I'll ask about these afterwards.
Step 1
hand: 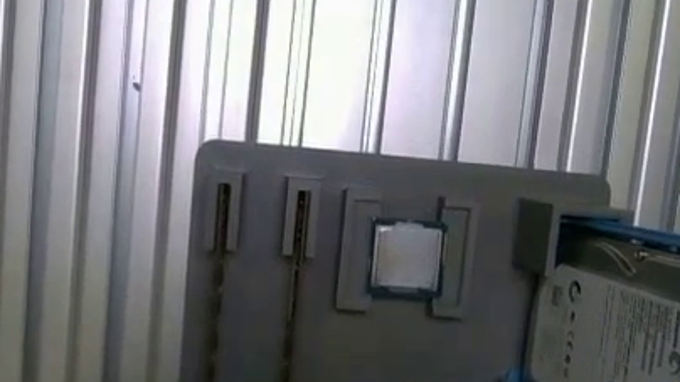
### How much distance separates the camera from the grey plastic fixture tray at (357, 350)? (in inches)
13.0

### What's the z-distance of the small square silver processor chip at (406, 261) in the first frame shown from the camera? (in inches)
12.5

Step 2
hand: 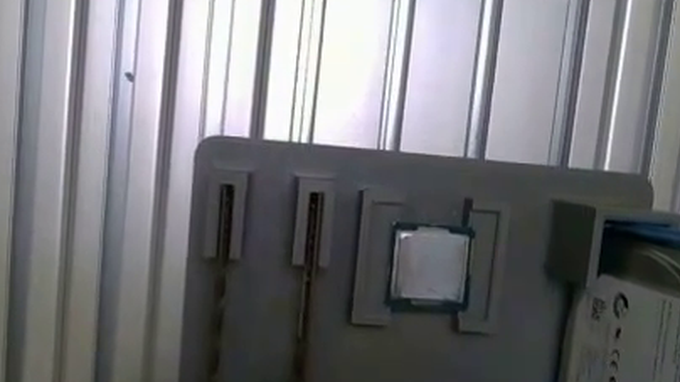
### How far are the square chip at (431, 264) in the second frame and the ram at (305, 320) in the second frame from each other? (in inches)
2.4

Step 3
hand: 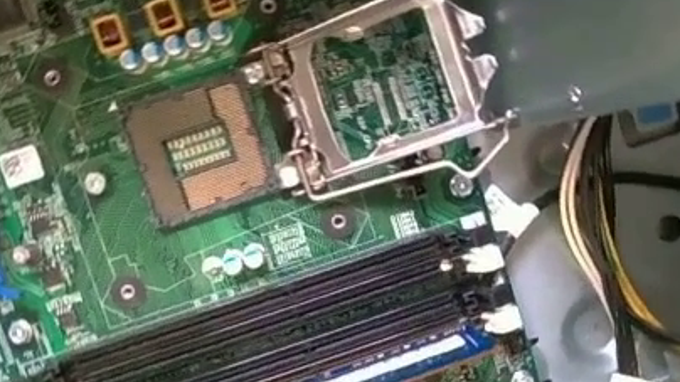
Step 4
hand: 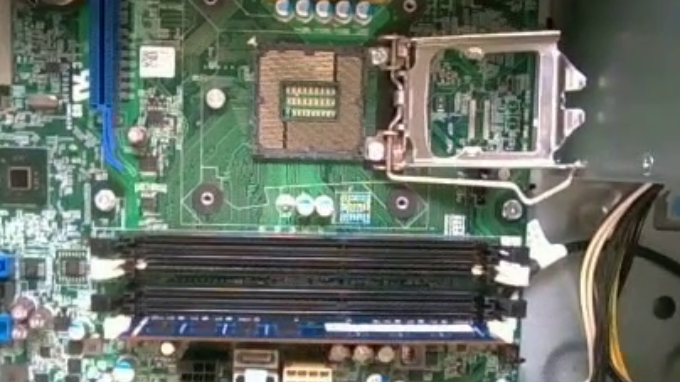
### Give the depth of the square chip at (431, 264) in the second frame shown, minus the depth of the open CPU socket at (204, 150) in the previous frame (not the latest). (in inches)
2.5

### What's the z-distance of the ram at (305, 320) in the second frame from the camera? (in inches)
11.5

